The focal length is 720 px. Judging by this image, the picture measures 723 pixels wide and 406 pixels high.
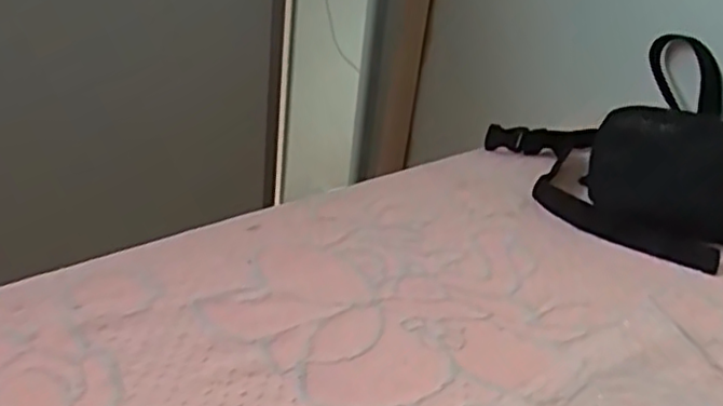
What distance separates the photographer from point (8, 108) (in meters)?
1.00

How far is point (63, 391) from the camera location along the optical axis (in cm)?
40.7

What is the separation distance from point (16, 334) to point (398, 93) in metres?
0.91

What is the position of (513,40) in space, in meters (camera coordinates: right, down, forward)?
(0.215, -0.230, 1.032)

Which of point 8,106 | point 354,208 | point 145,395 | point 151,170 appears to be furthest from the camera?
point 151,170

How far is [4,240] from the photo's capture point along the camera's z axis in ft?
3.61

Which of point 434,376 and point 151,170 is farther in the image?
point 151,170

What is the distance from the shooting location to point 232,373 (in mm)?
435

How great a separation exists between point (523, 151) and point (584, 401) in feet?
1.14

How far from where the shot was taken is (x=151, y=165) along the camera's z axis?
3.987 ft

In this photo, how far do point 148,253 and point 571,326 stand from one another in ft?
1.01

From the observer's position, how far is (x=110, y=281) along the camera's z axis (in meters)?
0.50

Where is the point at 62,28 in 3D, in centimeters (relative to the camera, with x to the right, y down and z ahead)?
(-39.9, -23.2, 97.0)

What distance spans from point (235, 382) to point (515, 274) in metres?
0.24

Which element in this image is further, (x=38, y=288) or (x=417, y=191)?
(x=417, y=191)

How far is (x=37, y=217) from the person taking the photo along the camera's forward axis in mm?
1118

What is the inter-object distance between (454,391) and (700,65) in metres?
0.55

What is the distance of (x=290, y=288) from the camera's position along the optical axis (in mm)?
511

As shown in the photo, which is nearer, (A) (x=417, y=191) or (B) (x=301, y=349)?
(B) (x=301, y=349)

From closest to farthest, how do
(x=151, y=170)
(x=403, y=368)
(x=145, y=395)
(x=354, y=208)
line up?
1. (x=145, y=395)
2. (x=403, y=368)
3. (x=354, y=208)
4. (x=151, y=170)

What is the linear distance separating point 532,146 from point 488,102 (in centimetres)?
34.6

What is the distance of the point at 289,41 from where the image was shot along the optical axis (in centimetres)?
136.7

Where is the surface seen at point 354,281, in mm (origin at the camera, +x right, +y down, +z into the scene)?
(-5, 57, 524)
